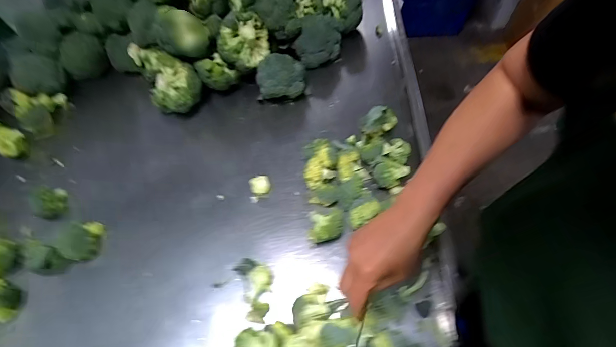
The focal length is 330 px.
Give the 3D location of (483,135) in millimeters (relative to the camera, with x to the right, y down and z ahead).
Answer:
(206, -45, 383)

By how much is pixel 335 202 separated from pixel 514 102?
13.87 inches

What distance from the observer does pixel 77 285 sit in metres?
0.60

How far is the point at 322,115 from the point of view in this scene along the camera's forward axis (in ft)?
2.53

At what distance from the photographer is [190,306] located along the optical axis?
1.890 ft

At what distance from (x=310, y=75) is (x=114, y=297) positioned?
62.9 centimetres

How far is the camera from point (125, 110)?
2.893 ft

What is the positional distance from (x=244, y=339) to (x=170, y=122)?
0.63 meters

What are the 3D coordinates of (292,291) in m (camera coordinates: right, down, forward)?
(-0.029, 0.215, 0.594)

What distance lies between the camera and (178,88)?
73.9 centimetres

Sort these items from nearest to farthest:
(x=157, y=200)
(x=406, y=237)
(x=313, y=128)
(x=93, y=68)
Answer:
(x=406, y=237)
(x=157, y=200)
(x=313, y=128)
(x=93, y=68)

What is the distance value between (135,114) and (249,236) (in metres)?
0.52

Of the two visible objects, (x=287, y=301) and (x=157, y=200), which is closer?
(x=287, y=301)

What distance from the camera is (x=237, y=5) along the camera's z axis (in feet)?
2.86

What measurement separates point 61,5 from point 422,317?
106.3 cm

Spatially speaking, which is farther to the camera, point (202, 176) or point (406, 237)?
point (202, 176)

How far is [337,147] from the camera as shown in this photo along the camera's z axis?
2.191ft

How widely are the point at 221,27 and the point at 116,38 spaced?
0.26 meters

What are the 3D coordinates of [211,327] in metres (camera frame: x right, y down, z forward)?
(-0.164, 0.261, 0.552)

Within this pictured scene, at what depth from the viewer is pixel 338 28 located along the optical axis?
83.5 cm

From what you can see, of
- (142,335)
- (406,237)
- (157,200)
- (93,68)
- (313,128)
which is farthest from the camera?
(93,68)

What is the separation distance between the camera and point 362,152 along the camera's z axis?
2.209ft
